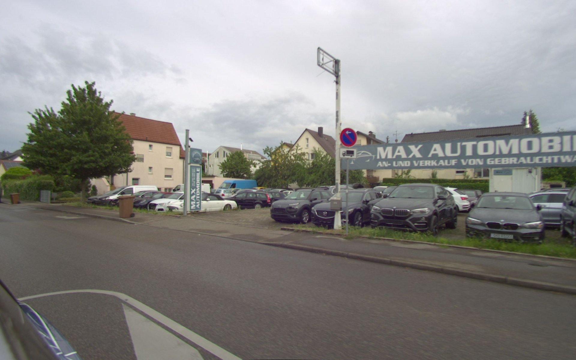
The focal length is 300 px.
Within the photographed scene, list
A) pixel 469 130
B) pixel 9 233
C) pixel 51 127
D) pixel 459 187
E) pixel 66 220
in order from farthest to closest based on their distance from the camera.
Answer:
pixel 469 130 → pixel 459 187 → pixel 51 127 → pixel 66 220 → pixel 9 233

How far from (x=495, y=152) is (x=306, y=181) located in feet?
88.2

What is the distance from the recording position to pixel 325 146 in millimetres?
42854

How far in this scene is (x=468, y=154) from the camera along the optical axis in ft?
26.5

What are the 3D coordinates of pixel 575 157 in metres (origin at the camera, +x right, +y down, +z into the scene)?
(6.67, -0.47, 6.84)

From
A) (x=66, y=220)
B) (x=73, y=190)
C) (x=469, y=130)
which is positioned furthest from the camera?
(x=469, y=130)

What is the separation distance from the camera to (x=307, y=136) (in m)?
42.7

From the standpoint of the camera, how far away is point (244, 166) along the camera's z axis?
2165 inches

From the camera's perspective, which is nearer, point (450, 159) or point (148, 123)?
point (450, 159)

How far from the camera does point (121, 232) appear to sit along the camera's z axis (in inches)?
424

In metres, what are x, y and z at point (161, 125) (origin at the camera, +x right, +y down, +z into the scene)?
(-17.70, -7.54, 43.44)

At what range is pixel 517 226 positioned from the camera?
751 centimetres

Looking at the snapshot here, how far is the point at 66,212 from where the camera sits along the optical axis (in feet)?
60.5

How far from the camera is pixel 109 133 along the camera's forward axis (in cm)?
2220

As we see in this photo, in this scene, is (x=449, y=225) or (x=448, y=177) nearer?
(x=449, y=225)

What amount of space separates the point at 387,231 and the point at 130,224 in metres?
11.0

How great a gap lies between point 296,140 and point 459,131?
21108mm

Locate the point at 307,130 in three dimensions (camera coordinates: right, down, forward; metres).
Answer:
(3.35, -6.72, 42.63)

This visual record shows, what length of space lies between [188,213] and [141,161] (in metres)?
24.9

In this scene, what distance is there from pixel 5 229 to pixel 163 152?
97.8ft

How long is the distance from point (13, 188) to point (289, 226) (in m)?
36.3

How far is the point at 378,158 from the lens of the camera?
955cm
